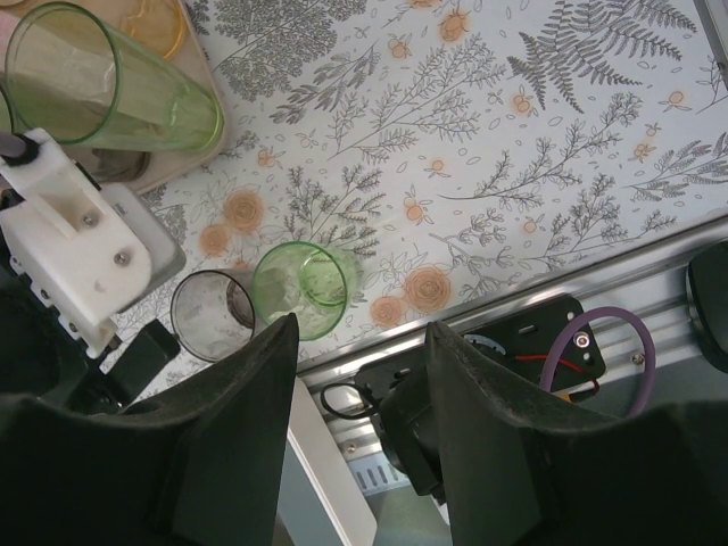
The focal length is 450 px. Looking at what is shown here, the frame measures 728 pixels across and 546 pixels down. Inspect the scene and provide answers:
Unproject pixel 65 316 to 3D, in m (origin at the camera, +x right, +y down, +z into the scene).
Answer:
(-0.134, 0.020, 0.197)

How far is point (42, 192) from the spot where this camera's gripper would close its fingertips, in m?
0.125

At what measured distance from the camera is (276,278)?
1.224ft

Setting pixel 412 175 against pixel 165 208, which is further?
pixel 165 208

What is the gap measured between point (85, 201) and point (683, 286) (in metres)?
0.391

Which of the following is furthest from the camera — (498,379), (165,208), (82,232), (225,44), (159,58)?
(165,208)

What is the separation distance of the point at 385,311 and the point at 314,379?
0.312ft

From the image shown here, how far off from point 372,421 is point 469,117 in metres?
0.273

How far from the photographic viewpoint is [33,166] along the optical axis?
0.510ft

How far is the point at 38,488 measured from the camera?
3.7cm

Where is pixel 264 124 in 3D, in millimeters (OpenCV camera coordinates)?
(-90, -130, 395)

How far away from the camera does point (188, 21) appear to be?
386 millimetres

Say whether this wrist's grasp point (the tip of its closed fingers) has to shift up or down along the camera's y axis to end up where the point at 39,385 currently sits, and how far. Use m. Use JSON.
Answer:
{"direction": "down", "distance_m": 0.036}

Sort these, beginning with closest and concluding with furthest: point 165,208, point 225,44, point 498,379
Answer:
point 498,379 < point 225,44 < point 165,208

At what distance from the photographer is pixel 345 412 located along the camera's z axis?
41.2 centimetres

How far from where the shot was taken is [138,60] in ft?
0.930

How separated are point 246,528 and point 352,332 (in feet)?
1.032

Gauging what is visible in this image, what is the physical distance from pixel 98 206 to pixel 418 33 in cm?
28.7

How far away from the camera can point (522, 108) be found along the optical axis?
0.347 meters

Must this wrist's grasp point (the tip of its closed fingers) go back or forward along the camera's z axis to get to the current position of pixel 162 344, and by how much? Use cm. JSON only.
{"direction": "forward", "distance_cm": 7.3}

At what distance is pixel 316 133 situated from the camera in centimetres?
38.5

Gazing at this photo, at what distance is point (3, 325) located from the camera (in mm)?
201

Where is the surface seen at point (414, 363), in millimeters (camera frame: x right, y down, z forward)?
(42, 80, 387)

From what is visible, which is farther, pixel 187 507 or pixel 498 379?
pixel 498 379

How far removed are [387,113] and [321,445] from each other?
0.288 meters

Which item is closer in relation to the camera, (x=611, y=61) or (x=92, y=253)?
(x=92, y=253)

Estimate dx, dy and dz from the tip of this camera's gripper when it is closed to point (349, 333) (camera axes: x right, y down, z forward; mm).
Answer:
(-13, 37, 254)
